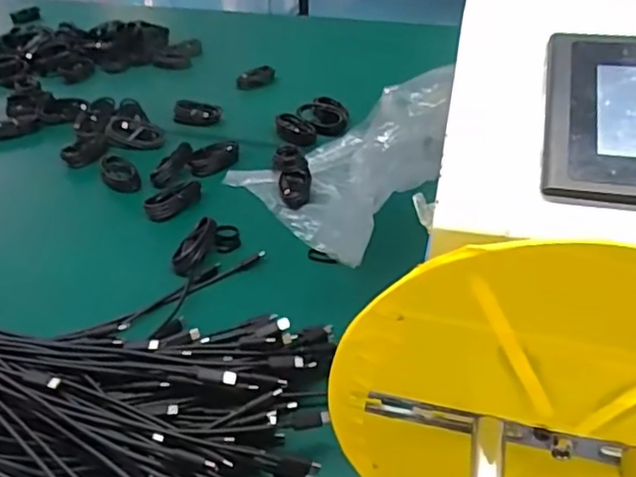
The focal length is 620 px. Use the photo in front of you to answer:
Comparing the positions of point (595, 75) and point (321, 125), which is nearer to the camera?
point (595, 75)

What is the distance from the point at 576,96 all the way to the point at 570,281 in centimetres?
11.5

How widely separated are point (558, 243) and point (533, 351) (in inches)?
1.92

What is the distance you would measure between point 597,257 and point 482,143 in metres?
0.10

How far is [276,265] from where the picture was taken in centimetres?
62.3

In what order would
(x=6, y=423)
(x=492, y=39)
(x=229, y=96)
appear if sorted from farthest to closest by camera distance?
(x=229, y=96) → (x=6, y=423) → (x=492, y=39)

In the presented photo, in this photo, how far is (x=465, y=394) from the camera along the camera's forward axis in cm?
26.7

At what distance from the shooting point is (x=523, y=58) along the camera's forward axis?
1.055 ft

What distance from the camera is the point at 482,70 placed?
32.1cm

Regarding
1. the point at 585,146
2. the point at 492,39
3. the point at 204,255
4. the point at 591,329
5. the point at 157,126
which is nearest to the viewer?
the point at 591,329

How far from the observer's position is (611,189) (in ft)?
0.89

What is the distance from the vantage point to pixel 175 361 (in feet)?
1.50

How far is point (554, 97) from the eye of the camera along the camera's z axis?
0.30 m

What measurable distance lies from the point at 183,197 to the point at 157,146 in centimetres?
16.1

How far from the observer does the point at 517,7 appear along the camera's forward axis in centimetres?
34.4

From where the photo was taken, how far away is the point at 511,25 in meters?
0.34

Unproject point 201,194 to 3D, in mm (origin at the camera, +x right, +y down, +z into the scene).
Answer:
(-138, -52, 725)

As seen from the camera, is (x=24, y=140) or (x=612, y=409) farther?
(x=24, y=140)

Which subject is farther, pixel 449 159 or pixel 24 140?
pixel 24 140

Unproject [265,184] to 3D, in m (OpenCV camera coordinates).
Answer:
(-0.064, -0.065, 0.745)

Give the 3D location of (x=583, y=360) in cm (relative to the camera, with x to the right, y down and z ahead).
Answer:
(10.1, 4.6, 23.9)

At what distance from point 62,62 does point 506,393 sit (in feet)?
3.33

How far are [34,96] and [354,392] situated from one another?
82.1cm
